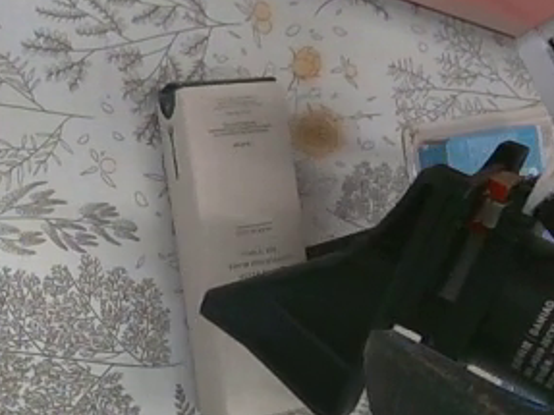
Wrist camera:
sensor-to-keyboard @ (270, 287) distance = no keyboard in view
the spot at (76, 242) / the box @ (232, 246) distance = 7.7 cm
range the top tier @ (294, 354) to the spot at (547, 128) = top tier not found
